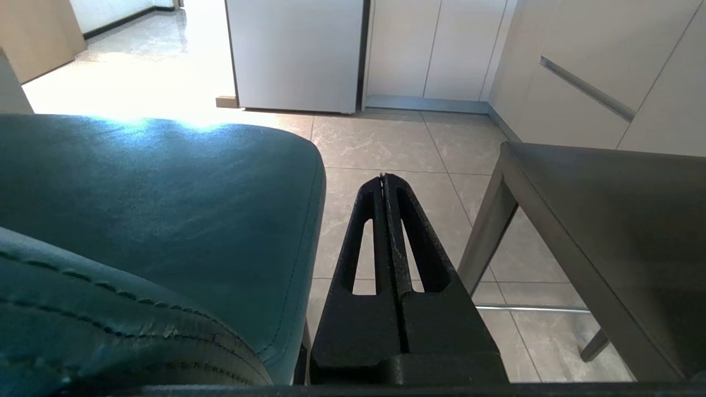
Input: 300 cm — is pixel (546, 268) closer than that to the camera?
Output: yep
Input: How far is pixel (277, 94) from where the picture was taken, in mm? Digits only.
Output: 2001
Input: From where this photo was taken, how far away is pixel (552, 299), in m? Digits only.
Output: 1.069
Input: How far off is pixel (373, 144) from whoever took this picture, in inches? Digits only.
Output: 69.3
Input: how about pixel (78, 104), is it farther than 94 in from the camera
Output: nope
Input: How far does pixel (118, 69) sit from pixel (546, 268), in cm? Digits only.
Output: 267.1
